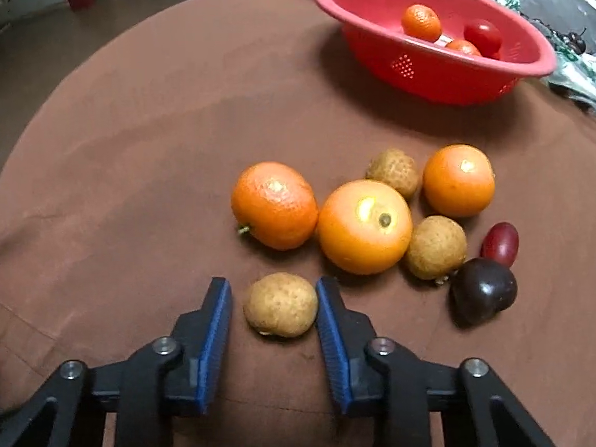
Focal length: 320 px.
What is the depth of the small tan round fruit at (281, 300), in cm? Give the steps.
Physical size: about 2.4 cm
Edge pixels: (274, 337), (287, 272)
Size in pixels = sqrt((287 - 274)^2 + (337 - 272)^2) = 66 px
Distance from the camera = focal length * physical size / size in pixels = 320 * 2.4 / 66 = 11.6 cm
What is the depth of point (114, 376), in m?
0.069
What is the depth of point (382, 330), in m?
0.116
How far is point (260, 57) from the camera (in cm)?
24.0
